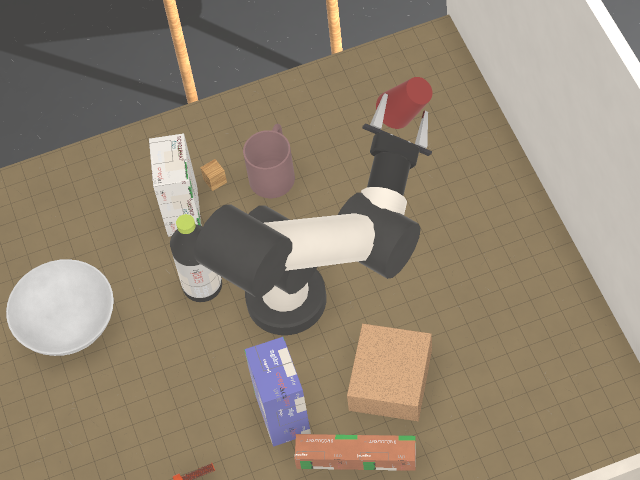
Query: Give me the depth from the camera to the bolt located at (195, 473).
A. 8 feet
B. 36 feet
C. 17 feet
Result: A. 8 feet
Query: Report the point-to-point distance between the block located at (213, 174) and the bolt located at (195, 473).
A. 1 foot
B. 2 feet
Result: B. 2 feet
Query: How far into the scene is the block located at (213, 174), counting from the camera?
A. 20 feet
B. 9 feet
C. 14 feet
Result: B. 9 feet
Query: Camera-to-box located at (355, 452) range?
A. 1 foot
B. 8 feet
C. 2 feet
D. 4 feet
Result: B. 8 feet
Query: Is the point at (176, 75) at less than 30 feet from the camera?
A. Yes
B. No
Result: A. Yes
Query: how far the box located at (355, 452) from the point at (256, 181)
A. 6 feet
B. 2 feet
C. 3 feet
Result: B. 2 feet
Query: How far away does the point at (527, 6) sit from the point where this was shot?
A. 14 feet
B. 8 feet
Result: B. 8 feet
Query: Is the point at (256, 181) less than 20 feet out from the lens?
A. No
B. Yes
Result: B. Yes
